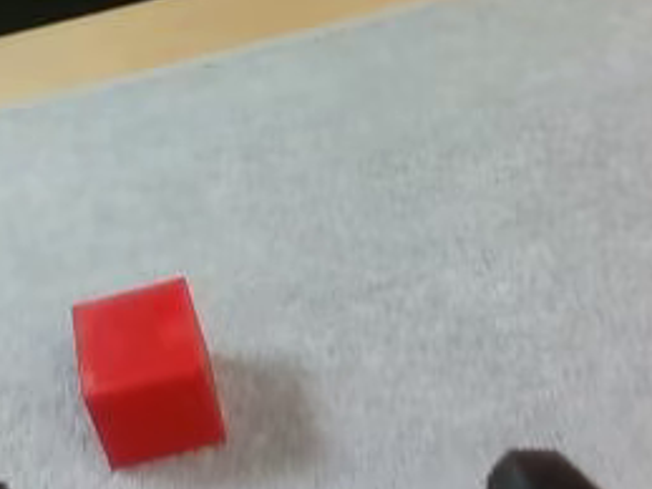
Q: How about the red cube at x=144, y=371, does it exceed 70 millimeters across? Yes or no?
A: no
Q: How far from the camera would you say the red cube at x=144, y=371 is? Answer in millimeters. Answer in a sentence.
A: The z-distance from the camera to the red cube at x=144, y=371 is 460 millimeters.
